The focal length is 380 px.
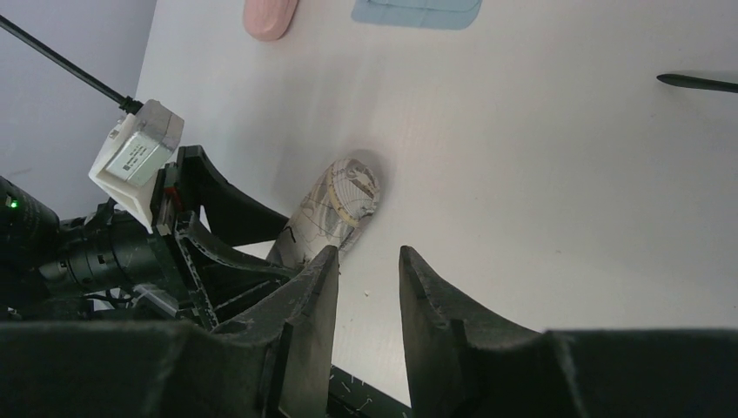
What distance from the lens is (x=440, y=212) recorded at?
0.936ft

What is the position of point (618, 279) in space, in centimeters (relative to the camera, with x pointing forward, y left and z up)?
(21.3, -14.1, -4.1)

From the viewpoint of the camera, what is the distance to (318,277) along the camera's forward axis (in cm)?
10.6

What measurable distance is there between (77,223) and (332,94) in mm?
236

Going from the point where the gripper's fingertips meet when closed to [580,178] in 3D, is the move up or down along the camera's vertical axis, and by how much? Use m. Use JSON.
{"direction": "up", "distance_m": 0.036}

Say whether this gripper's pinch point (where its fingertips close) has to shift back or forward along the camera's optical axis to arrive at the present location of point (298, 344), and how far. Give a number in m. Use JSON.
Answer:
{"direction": "back", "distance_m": 0.083}

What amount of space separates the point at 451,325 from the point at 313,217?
0.24 metres

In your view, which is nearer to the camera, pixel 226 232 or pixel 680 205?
pixel 680 205

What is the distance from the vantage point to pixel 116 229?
0.827ft

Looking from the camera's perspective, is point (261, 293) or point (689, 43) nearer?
point (689, 43)

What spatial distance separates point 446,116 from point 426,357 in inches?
9.77

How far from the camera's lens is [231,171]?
456 millimetres

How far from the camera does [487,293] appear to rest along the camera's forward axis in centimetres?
25.6

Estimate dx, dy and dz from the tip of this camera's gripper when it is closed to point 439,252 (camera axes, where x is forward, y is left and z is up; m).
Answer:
(0.132, -0.053, -0.015)

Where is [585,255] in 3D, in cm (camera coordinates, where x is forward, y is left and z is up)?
(22.5, -12.9, -2.8)

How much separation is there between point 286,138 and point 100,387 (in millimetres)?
390

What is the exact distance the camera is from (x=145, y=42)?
0.72 m

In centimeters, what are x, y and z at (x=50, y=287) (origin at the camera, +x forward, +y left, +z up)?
(24.8, 21.6, -5.3)

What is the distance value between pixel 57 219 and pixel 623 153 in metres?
0.36

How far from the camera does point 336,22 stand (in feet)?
1.26

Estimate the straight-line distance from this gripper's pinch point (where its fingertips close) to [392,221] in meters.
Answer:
0.16

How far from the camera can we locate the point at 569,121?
0.24 metres

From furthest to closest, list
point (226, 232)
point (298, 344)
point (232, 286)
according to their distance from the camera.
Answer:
point (226, 232) > point (232, 286) > point (298, 344)

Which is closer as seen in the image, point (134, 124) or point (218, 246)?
point (134, 124)

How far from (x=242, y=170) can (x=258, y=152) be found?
0.03 meters

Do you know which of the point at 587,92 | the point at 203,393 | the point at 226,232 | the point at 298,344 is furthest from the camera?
the point at 226,232

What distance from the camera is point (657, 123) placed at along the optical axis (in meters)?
0.21
